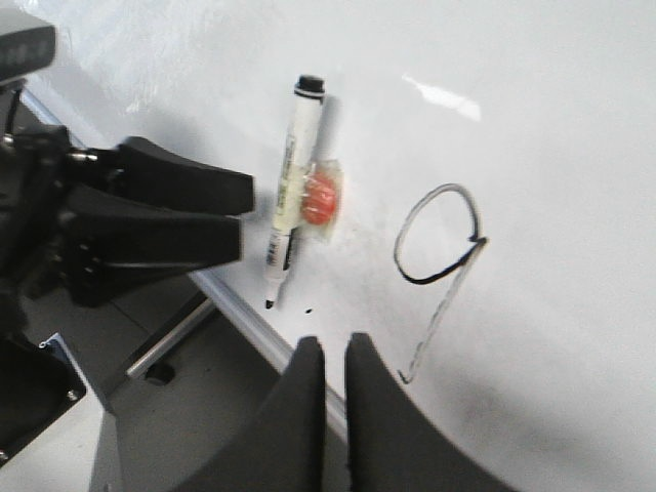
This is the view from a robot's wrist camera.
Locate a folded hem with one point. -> Not in the image.
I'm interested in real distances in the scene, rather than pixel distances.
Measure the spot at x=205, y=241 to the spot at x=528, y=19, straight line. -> 0.163 meters.
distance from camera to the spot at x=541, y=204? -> 0.202 meters.
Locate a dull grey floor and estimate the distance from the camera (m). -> x=206, y=394, 1.341 meters
